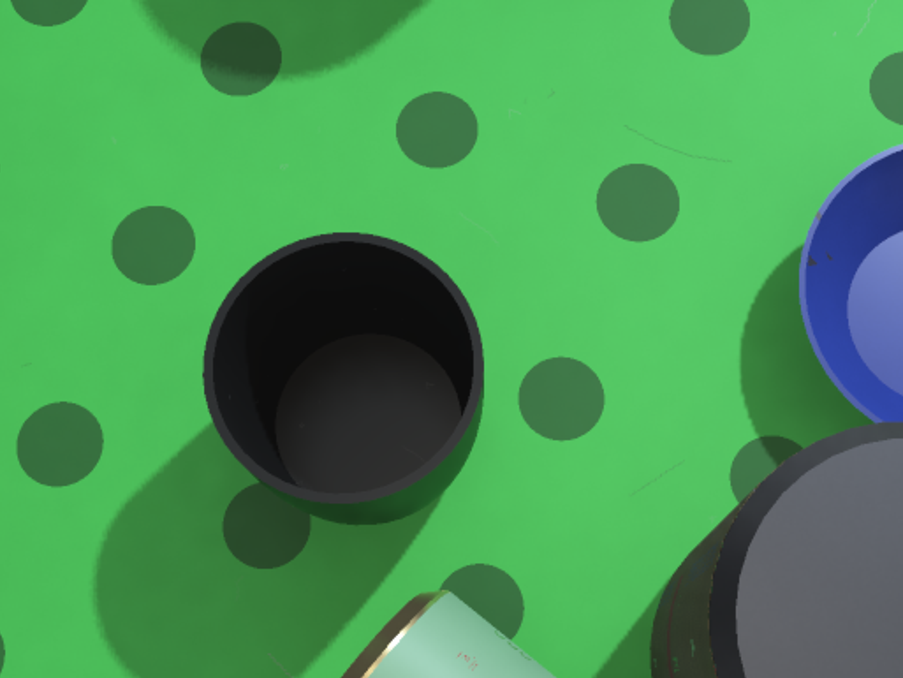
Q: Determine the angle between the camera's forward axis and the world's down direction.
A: ~16 degrees
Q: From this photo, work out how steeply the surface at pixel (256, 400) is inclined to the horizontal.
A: ~83 degrees
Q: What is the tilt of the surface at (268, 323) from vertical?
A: ~3 degrees
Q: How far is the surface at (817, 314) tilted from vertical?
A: ~36 degrees
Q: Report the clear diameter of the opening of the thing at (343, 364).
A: ~2 inches
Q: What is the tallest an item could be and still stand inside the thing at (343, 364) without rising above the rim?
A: ~2 inches
